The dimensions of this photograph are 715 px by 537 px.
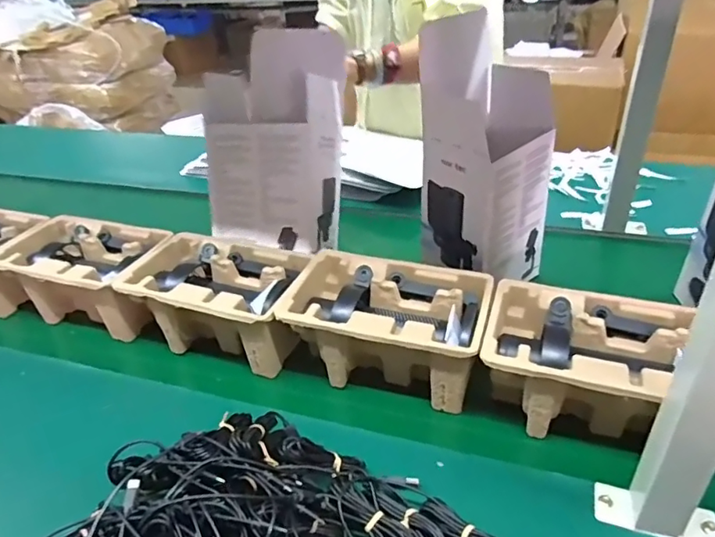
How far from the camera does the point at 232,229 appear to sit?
2.419ft

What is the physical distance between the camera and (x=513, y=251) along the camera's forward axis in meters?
0.74

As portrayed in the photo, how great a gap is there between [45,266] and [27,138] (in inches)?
44.97

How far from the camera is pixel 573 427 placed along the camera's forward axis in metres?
0.57

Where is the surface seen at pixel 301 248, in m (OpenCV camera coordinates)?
(-0.078, -0.028, 0.730)

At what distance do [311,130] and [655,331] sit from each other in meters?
0.48

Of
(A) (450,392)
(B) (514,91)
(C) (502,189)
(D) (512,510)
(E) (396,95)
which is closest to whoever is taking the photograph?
(D) (512,510)

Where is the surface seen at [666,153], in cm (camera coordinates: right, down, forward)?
(112.7, -41.9, 191.5)

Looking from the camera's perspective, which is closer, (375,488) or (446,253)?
(375,488)

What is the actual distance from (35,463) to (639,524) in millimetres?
614

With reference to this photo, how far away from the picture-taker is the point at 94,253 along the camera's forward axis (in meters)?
0.77

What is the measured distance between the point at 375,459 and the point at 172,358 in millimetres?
316

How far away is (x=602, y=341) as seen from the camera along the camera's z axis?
0.56 metres

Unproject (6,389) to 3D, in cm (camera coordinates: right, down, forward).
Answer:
(-44.8, 15.5, 66.9)

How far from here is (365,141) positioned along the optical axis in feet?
4.01

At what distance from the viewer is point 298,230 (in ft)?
2.40

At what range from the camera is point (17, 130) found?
163.0 centimetres

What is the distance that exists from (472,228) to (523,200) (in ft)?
0.29

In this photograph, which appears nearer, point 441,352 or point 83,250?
point 441,352

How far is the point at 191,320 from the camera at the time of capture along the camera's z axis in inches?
27.14

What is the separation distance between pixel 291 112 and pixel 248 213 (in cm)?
18.4

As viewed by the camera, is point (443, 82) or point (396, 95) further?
point (396, 95)

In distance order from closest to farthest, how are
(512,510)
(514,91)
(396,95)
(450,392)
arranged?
(512,510) → (450,392) → (514,91) → (396,95)
